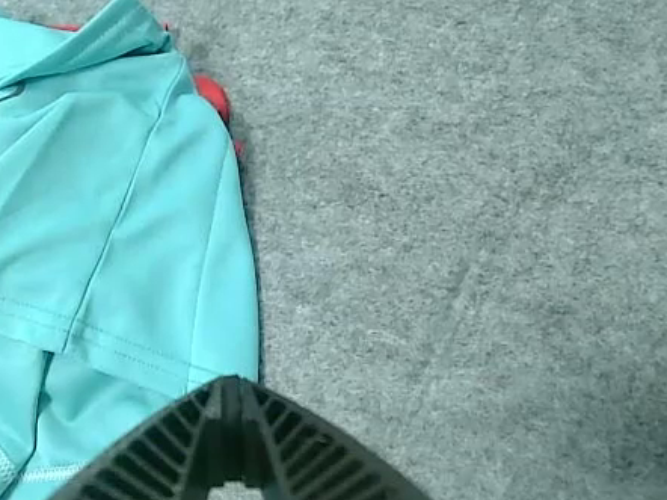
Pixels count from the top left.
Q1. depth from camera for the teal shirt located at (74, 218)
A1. The range from the camera to the teal shirt located at (74, 218) is 31.6 cm.

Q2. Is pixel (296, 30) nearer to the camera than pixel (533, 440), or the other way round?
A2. Between pixel (533, 440) and pixel (296, 30), the one that comes first in depth is pixel (533, 440).

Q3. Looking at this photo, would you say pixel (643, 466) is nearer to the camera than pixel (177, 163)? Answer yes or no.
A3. Yes.

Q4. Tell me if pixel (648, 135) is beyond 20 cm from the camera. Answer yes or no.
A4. Yes.

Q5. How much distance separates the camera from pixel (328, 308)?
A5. The depth at pixel (328, 308) is 31.6 cm.

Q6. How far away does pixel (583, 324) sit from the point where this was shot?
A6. Seen from the camera, pixel (583, 324) lies at a depth of 29.5 cm.

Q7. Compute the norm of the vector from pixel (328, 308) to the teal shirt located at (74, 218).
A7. The distance from pixel (328, 308) to the teal shirt located at (74, 218) is 12.7 cm.

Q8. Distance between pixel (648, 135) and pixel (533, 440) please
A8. Pixel (648, 135) and pixel (533, 440) are 14.8 cm apart.

